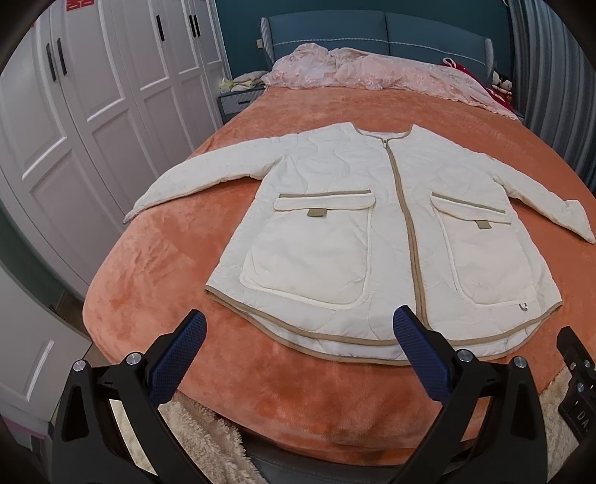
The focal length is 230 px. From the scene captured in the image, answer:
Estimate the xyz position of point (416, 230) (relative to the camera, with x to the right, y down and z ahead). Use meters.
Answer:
(0.169, -0.016, 0.295)

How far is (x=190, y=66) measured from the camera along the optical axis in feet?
3.783

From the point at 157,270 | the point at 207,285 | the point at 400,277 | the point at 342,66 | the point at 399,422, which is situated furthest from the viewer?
the point at 342,66

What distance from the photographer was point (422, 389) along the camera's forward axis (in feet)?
0.564

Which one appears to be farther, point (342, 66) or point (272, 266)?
point (342, 66)

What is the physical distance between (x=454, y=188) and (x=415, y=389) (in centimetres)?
35.3

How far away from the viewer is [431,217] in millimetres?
310

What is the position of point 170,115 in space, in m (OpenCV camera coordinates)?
(-0.813, -0.806, 1.124)

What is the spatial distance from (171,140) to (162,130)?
0.101m

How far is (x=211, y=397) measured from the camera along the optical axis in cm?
19.9

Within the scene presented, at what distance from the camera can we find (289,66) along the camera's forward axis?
1.186 meters

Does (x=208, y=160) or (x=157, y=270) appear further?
(x=208, y=160)

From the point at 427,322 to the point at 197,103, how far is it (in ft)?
6.027

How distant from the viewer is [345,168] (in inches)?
16.86

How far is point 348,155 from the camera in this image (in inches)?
18.29

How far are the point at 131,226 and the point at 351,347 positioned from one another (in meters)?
0.503

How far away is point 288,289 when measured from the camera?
0.846 feet
